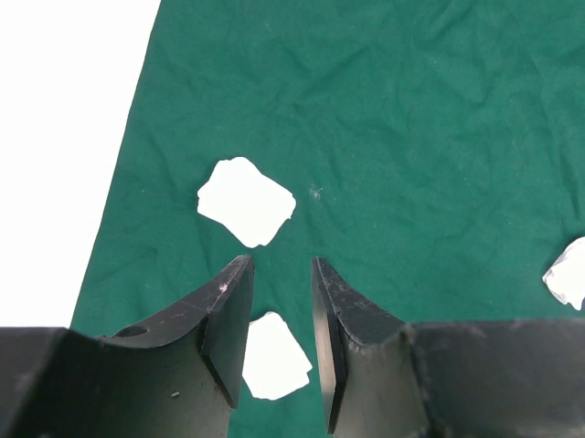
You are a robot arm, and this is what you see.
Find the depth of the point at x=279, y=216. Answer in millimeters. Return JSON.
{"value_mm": 299}
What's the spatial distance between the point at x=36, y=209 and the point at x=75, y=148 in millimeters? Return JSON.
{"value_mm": 53}
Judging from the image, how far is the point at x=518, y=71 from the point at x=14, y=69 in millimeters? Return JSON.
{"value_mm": 416}
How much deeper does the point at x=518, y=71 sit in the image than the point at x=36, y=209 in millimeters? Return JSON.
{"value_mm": 76}
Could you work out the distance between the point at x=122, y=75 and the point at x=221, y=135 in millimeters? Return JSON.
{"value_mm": 81}
